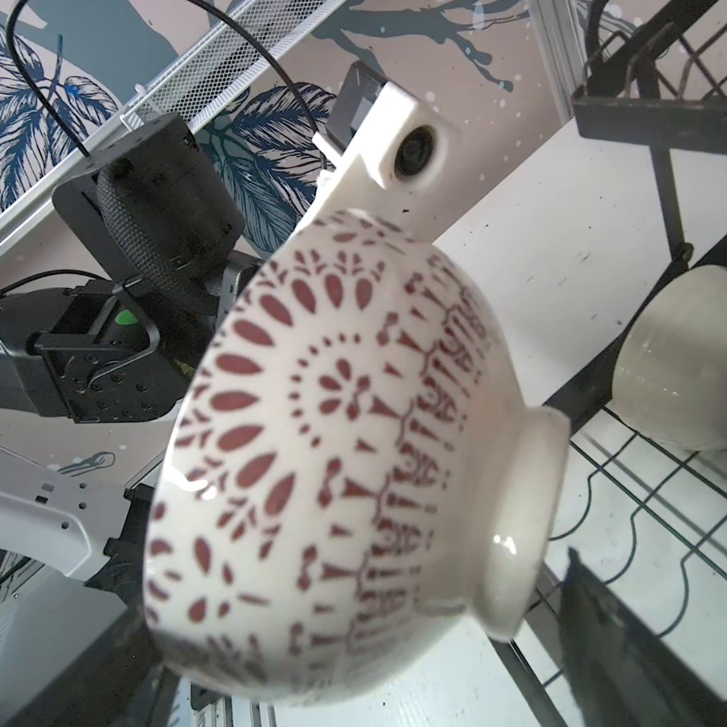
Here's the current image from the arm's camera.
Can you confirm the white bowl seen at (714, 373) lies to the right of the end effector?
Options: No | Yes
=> Yes
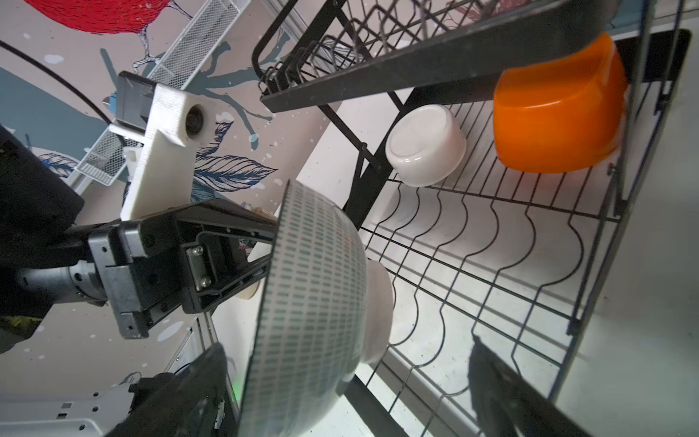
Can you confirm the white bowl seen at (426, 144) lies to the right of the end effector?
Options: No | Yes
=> Yes
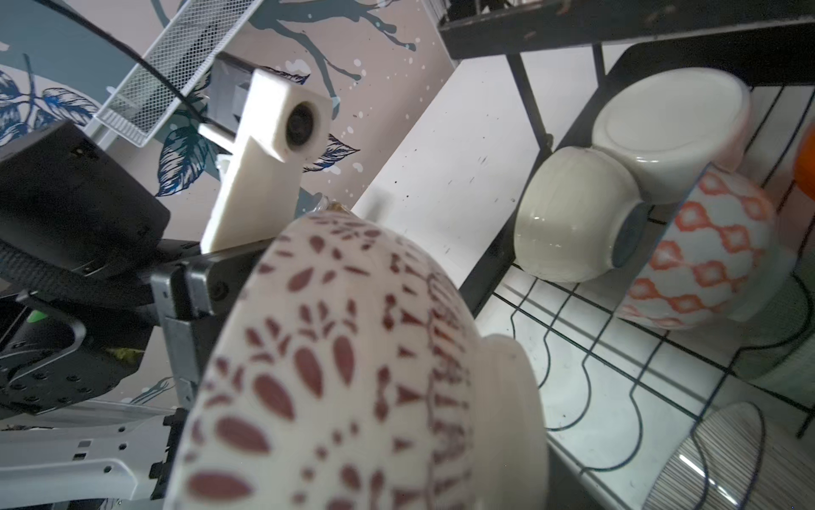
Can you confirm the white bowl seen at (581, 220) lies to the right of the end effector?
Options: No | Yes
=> Yes
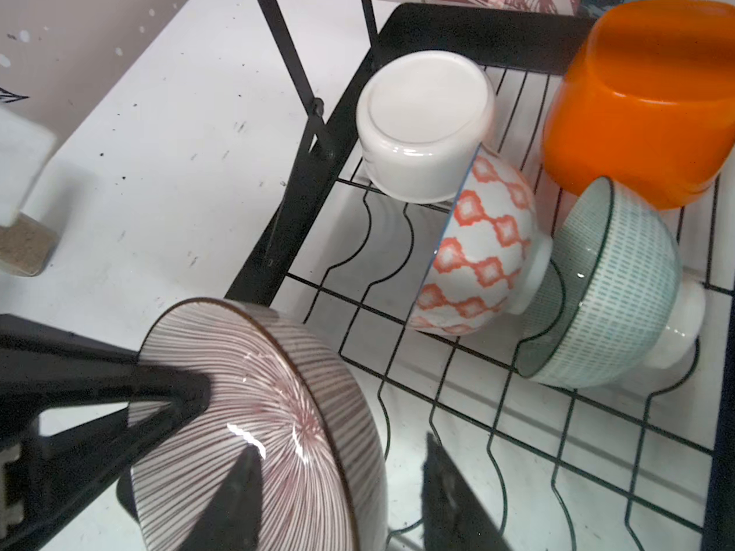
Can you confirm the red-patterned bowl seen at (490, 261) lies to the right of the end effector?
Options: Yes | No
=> Yes
